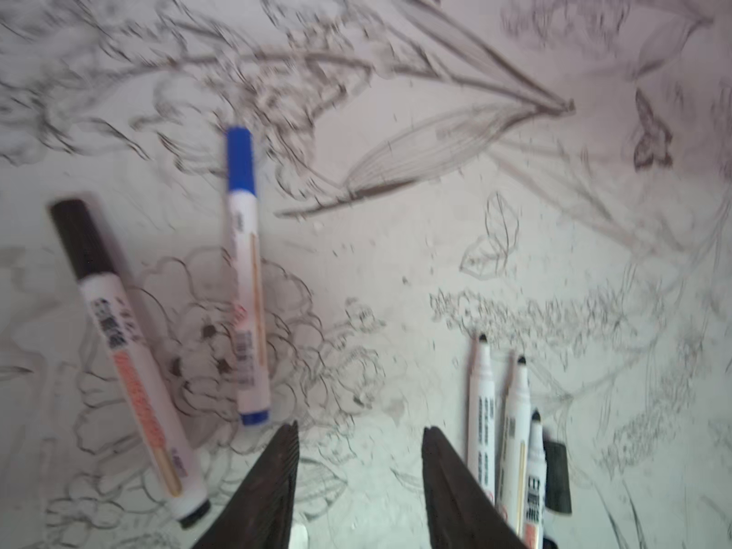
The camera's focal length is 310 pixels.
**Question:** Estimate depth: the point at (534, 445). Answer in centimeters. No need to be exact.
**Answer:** About 18 cm.

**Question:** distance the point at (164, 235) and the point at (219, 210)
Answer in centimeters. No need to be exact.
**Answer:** I get 3 cm.

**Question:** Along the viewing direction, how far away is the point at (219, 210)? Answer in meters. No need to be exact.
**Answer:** Around 0.16 m.

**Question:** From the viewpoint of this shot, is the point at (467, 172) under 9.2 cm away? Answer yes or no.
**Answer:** No

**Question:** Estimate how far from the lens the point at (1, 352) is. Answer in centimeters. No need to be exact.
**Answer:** The depth is 12 cm.

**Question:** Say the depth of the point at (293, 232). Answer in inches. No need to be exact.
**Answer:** Estimated at 7 in.

